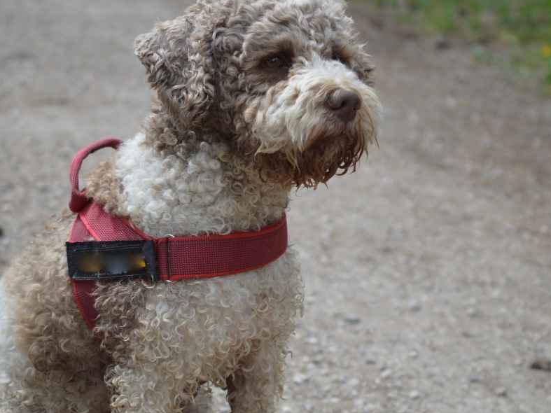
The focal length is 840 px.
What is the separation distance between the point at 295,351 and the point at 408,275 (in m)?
1.15

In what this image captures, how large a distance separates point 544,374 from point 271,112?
2.59 m

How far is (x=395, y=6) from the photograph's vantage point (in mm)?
10623

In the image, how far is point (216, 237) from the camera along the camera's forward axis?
97.7 inches

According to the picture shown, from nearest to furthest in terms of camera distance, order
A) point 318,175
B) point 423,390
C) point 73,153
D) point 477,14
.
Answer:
point 318,175 → point 423,390 → point 73,153 → point 477,14

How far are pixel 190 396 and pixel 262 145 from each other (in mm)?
846

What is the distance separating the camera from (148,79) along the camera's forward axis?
2.59 metres

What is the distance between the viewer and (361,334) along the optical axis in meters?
4.48

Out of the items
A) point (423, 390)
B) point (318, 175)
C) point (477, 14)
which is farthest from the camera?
point (477, 14)

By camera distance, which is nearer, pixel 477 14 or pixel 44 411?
pixel 44 411

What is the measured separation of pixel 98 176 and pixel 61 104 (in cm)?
467

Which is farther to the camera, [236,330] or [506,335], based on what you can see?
[506,335]

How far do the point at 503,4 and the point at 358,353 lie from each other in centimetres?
722

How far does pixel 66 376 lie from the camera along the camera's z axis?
2.70 m

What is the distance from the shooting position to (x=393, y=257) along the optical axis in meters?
5.35

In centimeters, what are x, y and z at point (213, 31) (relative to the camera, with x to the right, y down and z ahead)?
(-18, -50, 244)

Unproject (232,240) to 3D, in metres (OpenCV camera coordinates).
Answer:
(-0.13, 0.10, 2.49)

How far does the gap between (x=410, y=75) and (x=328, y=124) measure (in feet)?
21.8

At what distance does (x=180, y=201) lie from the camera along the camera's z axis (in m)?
2.49

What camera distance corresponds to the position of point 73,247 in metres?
2.53

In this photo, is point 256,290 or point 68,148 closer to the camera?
point 256,290

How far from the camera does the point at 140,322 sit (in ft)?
8.08

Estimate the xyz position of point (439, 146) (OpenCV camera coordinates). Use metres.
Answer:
(1.40, -0.51, 7.18)
